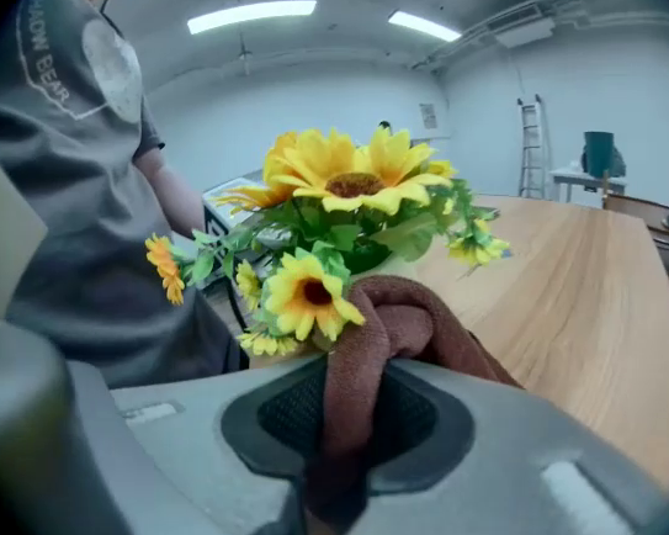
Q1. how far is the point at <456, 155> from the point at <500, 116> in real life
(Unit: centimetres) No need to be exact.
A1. approximately 136 centimetres

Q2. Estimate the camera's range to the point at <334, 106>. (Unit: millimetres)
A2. approximately 2530 millimetres

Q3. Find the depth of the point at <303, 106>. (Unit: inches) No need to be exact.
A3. approximately 95 inches

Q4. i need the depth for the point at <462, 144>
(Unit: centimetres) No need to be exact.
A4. approximately 310 centimetres

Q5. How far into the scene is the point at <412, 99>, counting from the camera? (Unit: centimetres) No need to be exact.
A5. approximately 275 centimetres

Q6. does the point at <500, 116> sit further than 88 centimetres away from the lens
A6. yes

